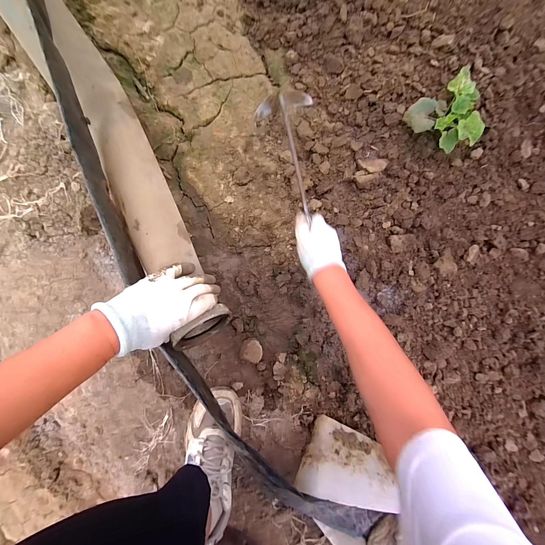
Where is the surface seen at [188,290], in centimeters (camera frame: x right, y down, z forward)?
(-11.3, 2.4, 33.5)

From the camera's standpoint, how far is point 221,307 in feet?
1.236

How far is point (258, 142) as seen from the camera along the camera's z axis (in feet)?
1.779

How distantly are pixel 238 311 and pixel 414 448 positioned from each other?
1.215 ft

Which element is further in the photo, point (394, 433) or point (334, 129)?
point (334, 129)

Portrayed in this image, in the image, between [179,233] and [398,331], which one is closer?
[179,233]

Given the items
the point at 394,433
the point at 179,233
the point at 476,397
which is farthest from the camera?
the point at 476,397

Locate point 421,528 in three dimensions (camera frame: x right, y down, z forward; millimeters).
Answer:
(129, 222, 217)

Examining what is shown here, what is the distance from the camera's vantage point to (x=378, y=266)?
54.0cm

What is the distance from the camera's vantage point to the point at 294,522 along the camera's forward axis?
1.747 ft

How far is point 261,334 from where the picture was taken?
53.9cm

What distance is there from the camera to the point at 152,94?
1.720 feet

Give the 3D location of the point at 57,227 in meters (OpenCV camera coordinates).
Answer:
(-0.423, -0.088, 0.491)

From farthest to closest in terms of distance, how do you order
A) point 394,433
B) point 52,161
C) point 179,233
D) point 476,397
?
point 476,397 > point 52,161 > point 179,233 > point 394,433

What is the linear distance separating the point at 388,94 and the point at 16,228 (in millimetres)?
788

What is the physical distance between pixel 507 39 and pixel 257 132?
52.9 centimetres

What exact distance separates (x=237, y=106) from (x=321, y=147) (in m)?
0.198

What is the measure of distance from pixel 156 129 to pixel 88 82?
0.132m

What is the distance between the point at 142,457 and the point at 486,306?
2.637 ft

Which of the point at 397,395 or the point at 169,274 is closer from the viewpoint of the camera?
the point at 397,395

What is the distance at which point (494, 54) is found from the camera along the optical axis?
507mm

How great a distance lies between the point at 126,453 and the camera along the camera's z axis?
1.710ft

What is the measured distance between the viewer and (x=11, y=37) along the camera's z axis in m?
0.517
